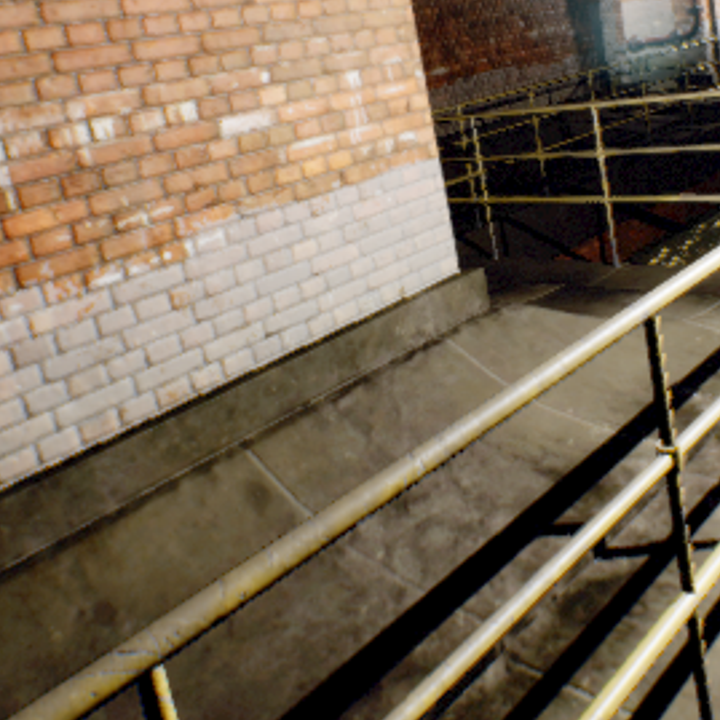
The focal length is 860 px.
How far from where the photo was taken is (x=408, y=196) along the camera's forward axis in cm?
445

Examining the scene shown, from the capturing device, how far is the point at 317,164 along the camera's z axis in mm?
4033

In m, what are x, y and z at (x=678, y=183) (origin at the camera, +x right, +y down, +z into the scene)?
(4.55, -2.50, 11.48)

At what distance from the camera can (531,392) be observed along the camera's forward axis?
1.61 metres

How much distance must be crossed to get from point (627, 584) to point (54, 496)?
206 cm

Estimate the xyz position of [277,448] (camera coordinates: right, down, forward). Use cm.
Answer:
(-32, 33, 381)

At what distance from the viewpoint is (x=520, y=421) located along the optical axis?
407cm

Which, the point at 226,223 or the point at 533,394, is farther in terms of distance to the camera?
the point at 226,223

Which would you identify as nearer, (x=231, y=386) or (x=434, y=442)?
(x=434, y=442)

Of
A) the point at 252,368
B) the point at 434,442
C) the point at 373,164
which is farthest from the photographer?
the point at 373,164

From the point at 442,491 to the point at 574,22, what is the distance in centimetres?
1174

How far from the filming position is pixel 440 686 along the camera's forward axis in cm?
155

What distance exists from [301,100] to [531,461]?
6.35ft

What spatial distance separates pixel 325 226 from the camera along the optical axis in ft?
13.5

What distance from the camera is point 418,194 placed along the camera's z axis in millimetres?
4493

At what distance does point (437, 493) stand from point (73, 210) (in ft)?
5.95

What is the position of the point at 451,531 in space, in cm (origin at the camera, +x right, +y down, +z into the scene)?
(37, 62, 346)

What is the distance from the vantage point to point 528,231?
30.7ft

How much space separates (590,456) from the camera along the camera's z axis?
12.3 feet

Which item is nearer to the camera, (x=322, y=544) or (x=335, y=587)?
(x=322, y=544)

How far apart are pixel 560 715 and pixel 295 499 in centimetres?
135

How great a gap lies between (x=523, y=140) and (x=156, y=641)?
11.8 m

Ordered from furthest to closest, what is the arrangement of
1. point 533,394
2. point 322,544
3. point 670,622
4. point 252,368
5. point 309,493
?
1. point 252,368
2. point 309,493
3. point 670,622
4. point 533,394
5. point 322,544
